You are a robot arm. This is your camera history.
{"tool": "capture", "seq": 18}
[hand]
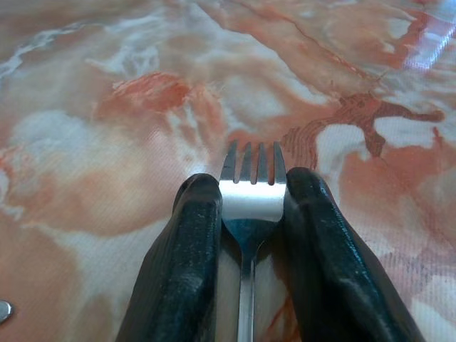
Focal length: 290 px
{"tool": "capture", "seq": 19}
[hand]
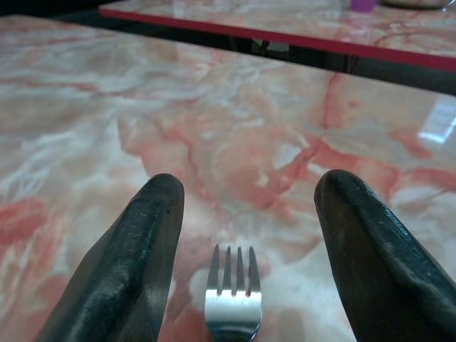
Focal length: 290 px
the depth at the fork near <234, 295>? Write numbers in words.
One hundred thirty-four millimetres.
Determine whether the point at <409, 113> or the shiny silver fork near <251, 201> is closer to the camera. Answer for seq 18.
The shiny silver fork near <251, 201>.
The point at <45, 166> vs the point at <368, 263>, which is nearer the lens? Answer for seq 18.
The point at <368, 263>.
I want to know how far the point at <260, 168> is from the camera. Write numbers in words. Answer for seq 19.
Two hundred eighteen millimetres.
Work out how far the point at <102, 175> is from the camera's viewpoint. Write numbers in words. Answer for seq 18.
One hundred twenty-five millimetres.
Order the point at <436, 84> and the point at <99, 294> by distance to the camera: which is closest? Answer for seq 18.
The point at <99, 294>.
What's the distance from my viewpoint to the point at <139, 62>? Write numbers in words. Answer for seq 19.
Three hundred ninety-nine millimetres.
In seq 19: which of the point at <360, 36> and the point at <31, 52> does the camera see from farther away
The point at <360, 36>.
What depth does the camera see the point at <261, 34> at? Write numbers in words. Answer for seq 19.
Five hundred eighty-two millimetres.
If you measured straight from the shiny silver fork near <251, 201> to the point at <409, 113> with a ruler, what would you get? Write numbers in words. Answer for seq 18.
One hundred ten millimetres.
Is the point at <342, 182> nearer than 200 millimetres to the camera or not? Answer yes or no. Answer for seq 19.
Yes.
